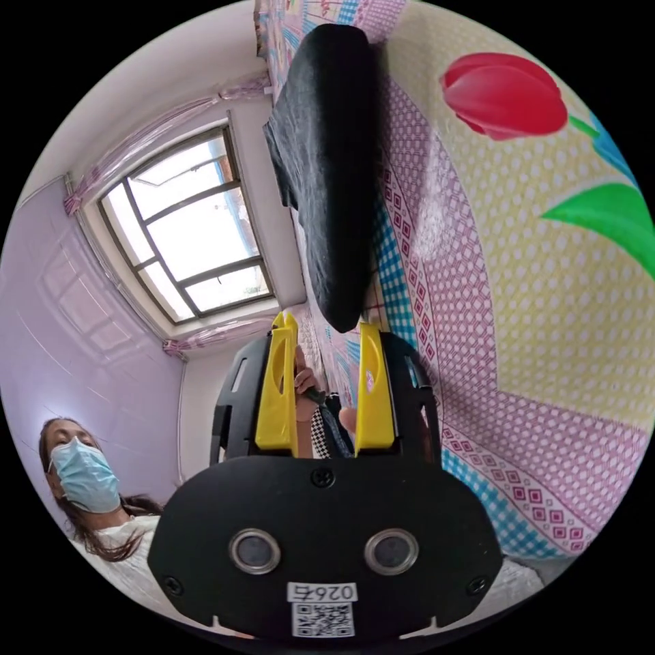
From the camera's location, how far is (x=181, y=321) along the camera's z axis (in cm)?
243.5

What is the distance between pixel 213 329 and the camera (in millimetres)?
2391
